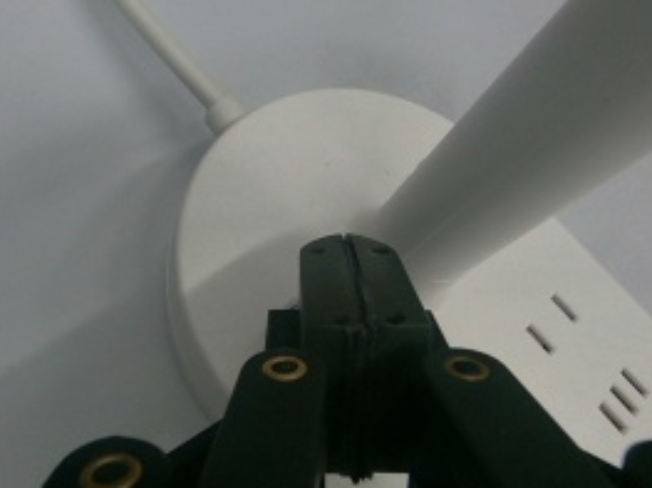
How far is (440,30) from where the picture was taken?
0.215 meters

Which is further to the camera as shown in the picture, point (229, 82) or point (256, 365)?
point (229, 82)

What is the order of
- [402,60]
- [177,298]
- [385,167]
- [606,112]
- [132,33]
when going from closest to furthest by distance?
[606,112] < [177,298] < [385,167] < [132,33] < [402,60]

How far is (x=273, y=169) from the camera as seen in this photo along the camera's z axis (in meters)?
0.126

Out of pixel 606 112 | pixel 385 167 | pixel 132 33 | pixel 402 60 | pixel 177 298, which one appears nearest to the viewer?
pixel 606 112

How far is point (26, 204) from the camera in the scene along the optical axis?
13.2 centimetres

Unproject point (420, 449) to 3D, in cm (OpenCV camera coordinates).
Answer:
(1.3, 2.8, 7.5)

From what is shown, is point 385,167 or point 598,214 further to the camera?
point 598,214

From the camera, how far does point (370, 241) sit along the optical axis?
96mm

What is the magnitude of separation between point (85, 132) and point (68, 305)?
5.0 cm

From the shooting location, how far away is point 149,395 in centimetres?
12.4

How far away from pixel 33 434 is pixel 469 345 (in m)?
0.099

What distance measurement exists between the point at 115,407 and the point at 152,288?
0.099ft

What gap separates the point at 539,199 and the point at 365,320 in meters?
0.032

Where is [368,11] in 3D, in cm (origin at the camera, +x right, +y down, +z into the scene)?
(1.6, -8.9, 20.7)

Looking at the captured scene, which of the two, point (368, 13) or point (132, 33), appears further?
point (368, 13)

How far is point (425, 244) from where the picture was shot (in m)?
0.087

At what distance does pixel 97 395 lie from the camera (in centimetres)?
12.0

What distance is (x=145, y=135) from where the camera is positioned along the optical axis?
15.2 centimetres

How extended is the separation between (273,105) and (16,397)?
0.090 metres

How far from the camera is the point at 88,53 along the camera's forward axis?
15.7 cm

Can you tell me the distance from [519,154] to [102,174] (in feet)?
0.359

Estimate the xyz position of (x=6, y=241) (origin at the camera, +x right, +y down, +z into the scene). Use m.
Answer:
(-0.079, -0.001, 0.127)
